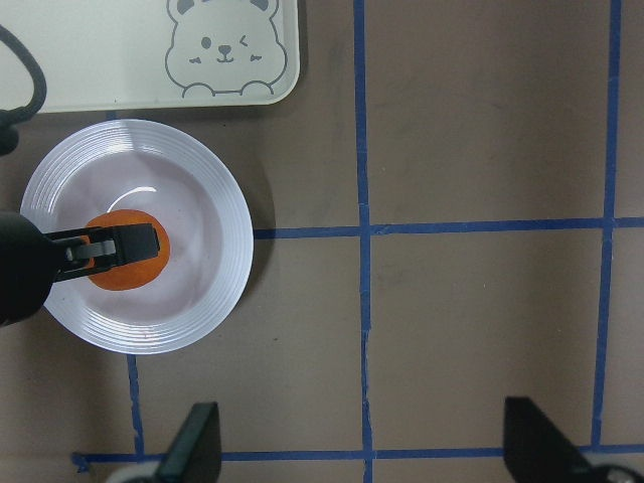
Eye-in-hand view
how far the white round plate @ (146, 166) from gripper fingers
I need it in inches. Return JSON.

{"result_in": 14.0}

